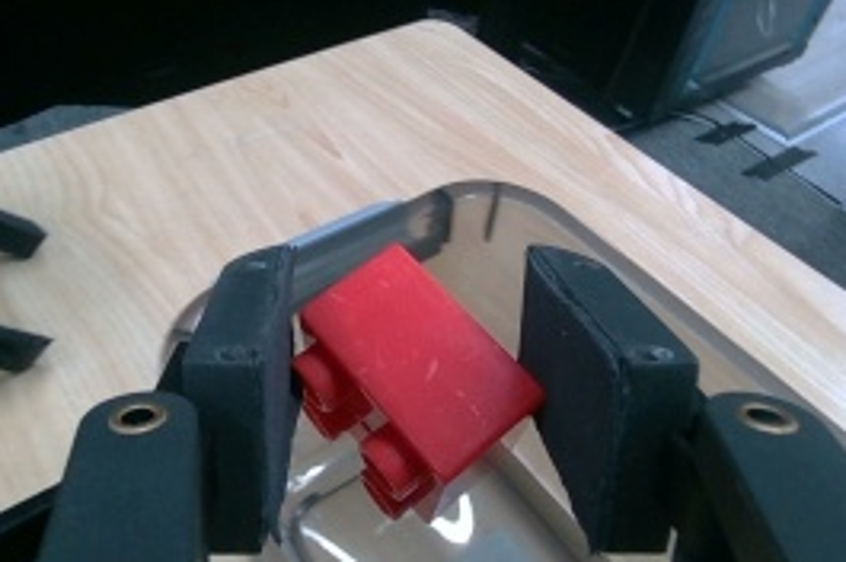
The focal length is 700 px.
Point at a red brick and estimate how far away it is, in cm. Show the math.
Location: (413, 362)
Endpoints: (346, 433), (466, 314)
Size in pixels = sqrt((466 - 346)^2 + (433 - 314)^2) = 169 px
Real size ≈ 2.5 cm
Distance = focal length * real size / size in pixels = 700 * 2.5 / 169 = 10.4 cm
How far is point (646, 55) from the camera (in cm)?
142.1
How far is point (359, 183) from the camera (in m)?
0.470
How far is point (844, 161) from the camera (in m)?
1.549
